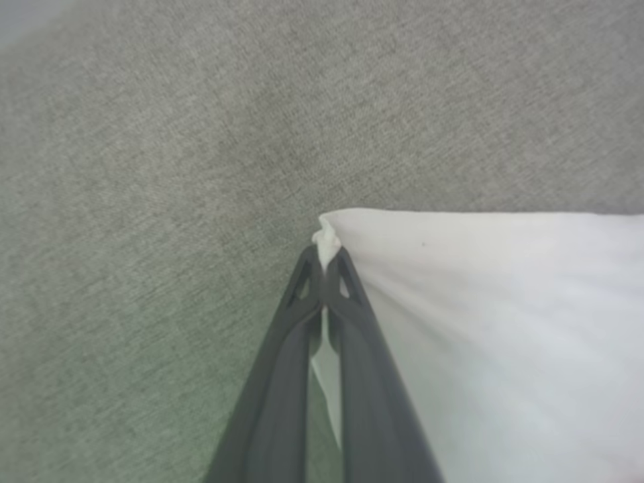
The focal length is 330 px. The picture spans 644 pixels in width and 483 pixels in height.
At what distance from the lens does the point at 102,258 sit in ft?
0.348

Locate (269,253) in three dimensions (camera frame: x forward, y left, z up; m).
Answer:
(0.102, 0.016, -0.004)

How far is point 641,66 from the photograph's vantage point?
0.096 m

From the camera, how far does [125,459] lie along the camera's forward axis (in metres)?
0.106

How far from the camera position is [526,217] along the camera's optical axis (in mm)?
98

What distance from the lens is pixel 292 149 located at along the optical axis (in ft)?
0.335

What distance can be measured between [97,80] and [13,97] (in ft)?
0.106

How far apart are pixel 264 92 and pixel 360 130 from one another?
0.033m

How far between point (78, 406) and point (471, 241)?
0.135 meters

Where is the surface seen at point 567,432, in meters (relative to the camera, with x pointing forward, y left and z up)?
(0.094, -0.074, -0.058)

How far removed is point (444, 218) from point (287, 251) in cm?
4.9

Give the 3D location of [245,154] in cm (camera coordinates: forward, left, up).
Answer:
(10.3, 2.4, 2.7)

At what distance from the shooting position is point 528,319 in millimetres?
97

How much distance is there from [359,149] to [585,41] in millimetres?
82

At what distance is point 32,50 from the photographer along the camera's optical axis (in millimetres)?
112

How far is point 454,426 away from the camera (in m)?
0.097

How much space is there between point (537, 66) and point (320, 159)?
0.075 meters

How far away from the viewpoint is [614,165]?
96 mm
